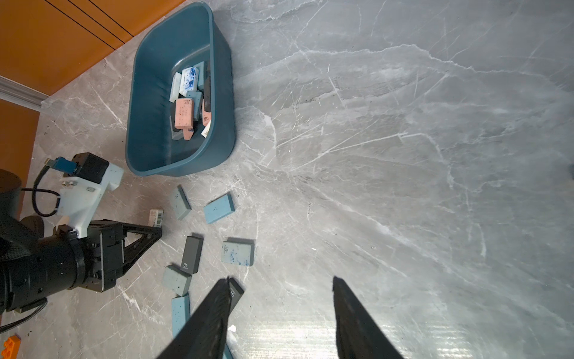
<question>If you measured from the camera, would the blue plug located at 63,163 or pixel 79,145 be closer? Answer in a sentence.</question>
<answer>The blue plug located at 63,163 is closer.</answer>
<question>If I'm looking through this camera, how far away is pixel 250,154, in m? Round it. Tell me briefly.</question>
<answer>Looks like 0.30 m.</answer>
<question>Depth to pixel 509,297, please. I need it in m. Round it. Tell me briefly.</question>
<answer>Estimated at 0.17 m.</answer>
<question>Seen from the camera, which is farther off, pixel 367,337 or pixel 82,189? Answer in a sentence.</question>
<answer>Pixel 82,189 is the more distant one.</answer>
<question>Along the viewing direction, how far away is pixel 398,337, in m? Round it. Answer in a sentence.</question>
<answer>It's 0.19 m away.</answer>
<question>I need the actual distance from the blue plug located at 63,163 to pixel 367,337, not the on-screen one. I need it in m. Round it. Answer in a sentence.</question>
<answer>I'd say 0.33 m.</answer>
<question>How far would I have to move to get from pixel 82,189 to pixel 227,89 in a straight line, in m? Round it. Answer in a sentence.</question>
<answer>That's roughly 0.22 m.</answer>
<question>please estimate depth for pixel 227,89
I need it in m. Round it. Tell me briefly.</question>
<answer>About 0.30 m.</answer>
